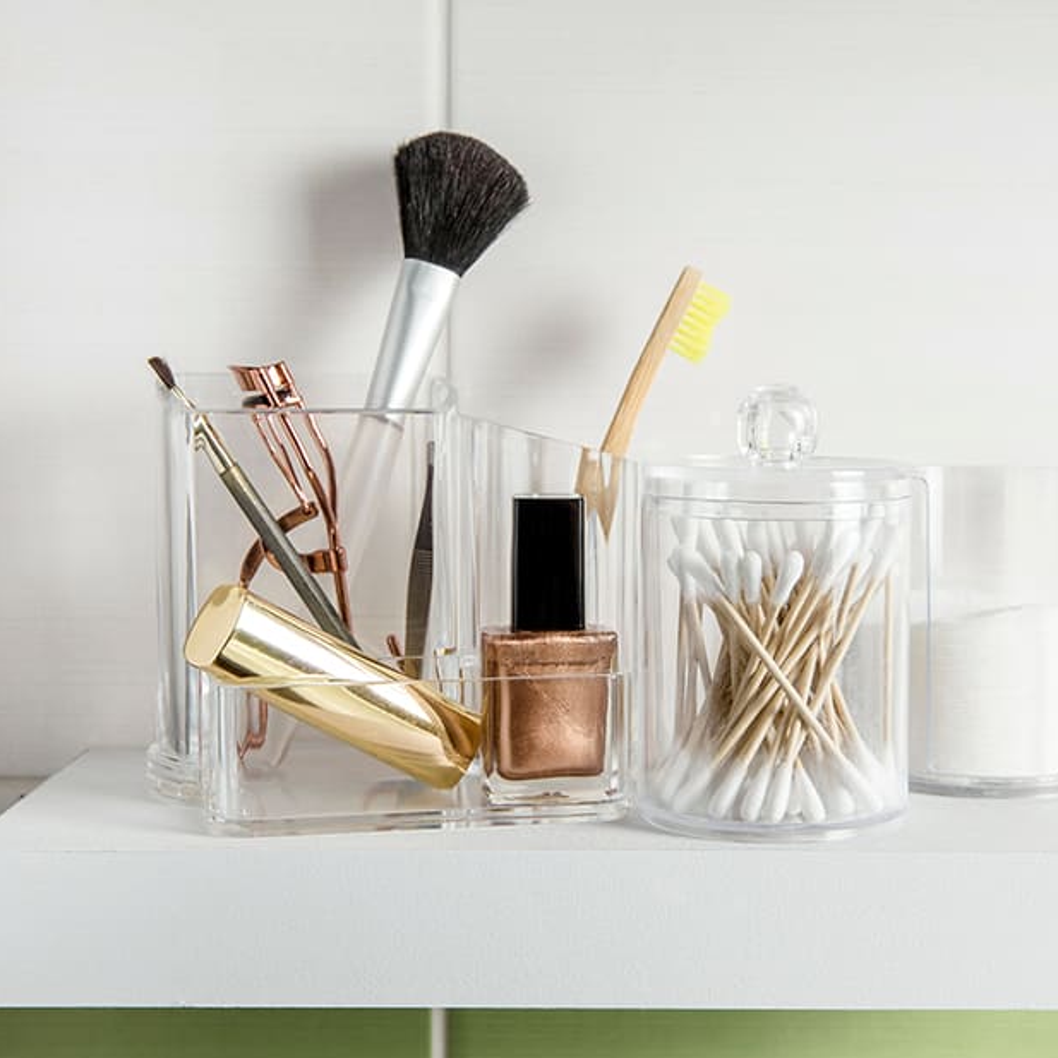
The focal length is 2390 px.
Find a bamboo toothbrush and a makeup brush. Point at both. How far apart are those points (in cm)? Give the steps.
Bamboo toothbrush: pixel (666, 335), depth ≈ 62.6 cm
Makeup brush: pixel (426, 287), depth ≈ 62.3 cm
Offset in the image plane ≈ 6.4 cm
Depth offset = 62.6 - 62.3 = 0.3 cm
Distance = √(offset in the image plane² + depth offset²) = √(6.4² + 0.3²) = 6.4 cm
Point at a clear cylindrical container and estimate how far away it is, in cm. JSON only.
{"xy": [775, 637], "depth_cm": 56.2}
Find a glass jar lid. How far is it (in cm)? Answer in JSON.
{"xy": [779, 462], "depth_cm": 58.7}
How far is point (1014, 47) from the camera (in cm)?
65.8
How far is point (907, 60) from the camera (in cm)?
65.7
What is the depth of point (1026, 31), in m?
0.66
